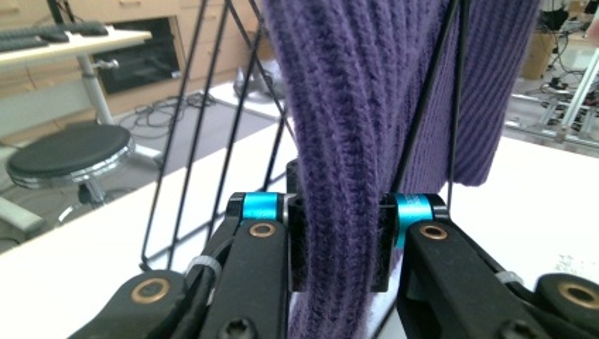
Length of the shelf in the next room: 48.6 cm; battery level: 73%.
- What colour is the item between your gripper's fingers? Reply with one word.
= Purple
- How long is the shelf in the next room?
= The shelf in the next room is 48.6 cm long.
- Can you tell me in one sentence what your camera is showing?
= My gripper is holding a piece of knitted fabric by a black wire rack on a white table, with a round stool and desks in the background.
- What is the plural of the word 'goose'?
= Geese
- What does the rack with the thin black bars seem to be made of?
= It seems to be made of metal wire.
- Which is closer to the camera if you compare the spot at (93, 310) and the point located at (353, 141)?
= point located at (353, 141)
